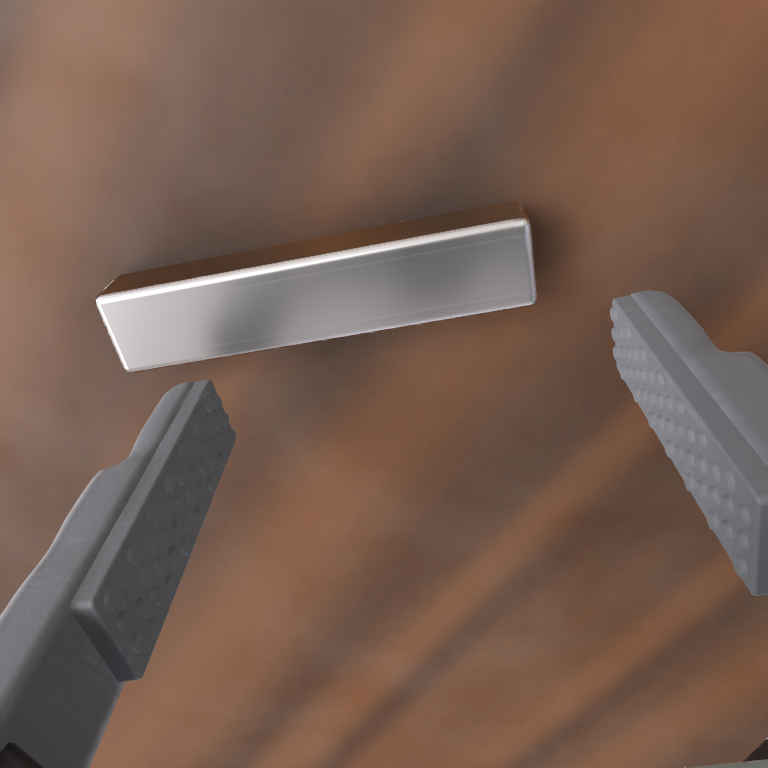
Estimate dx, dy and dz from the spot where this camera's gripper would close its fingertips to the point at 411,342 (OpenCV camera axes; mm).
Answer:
(1, -8, 29)

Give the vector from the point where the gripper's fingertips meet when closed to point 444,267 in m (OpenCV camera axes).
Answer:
(0.007, -0.022, 0.003)

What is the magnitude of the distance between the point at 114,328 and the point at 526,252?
92 mm

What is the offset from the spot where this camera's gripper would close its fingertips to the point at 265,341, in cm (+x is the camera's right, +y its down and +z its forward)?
(-3.2, -0.7, 1.3)

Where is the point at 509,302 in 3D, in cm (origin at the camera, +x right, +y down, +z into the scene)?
(2.7, -1.7, 14.1)

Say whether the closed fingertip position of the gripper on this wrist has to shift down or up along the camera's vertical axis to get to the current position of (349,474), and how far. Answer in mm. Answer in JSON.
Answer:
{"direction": "down", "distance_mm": 28}

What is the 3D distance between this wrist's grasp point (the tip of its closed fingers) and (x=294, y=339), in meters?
0.029

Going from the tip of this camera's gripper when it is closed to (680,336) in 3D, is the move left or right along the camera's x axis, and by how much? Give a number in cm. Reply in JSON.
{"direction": "right", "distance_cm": 4.2}

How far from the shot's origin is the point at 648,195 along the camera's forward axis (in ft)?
0.474

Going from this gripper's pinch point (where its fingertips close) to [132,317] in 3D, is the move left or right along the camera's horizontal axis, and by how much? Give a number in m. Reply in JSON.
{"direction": "left", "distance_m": 0.061}

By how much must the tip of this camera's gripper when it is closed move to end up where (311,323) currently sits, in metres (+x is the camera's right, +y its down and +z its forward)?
(-0.022, -0.011, 0.010)

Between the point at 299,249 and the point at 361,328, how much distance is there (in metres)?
0.022

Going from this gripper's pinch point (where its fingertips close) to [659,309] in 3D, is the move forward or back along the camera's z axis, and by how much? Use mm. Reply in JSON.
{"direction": "back", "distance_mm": 20}

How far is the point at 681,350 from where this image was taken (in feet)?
0.337

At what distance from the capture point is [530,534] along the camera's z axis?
19.4cm

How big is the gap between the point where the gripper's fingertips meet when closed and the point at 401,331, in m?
0.030

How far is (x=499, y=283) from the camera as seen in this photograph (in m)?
0.139

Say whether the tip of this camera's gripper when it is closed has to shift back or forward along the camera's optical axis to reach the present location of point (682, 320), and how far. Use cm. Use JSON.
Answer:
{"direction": "back", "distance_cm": 2.4}

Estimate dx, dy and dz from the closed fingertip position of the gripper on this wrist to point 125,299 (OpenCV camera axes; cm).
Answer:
(-6.2, -1.6, 0.9)

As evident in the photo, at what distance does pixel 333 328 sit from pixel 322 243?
19 mm
